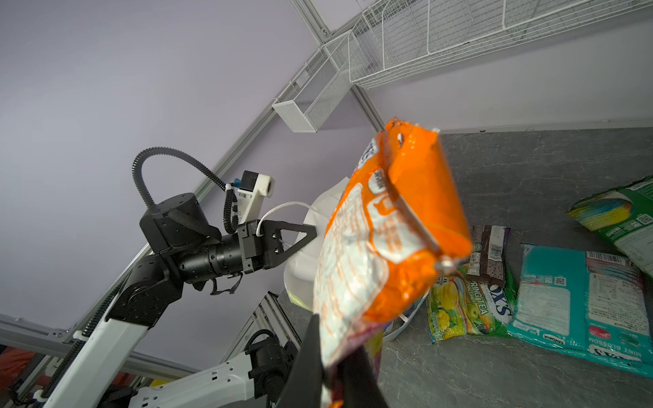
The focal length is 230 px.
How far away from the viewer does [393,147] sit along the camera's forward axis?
7.7 centimetres

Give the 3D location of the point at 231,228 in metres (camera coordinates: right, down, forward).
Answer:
(-0.150, 0.046, 0.346)

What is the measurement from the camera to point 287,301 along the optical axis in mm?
726

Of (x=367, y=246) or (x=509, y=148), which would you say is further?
(x=509, y=148)

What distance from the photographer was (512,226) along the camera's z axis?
449 millimetres

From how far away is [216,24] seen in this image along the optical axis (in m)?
0.598

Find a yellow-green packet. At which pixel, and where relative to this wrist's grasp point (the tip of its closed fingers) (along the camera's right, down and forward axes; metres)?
[466, 303], offset (0.233, 0.121, 0.297)

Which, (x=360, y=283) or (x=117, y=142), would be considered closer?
(x=360, y=283)

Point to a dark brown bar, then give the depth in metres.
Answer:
(489, 251), 0.425 metres

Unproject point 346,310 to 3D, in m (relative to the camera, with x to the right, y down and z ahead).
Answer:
(0.004, 0.029, 0.063)

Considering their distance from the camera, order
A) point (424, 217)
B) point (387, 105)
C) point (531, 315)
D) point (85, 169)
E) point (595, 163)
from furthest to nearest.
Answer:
point (387, 105), point (85, 169), point (595, 163), point (531, 315), point (424, 217)

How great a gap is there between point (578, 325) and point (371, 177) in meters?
0.417

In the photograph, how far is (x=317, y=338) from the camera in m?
0.079

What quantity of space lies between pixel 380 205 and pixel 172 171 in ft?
2.250

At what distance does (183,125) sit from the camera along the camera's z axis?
59.5cm

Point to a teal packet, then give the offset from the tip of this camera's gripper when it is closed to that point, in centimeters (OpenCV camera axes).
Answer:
(579, 303), offset (33.7, 8.5, 21.5)

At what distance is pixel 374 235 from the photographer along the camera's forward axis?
6.2 centimetres

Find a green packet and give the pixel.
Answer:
[621,218]

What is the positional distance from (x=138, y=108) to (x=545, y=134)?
94.0 cm

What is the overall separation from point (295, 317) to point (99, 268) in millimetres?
501

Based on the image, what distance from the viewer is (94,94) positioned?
0.503 m
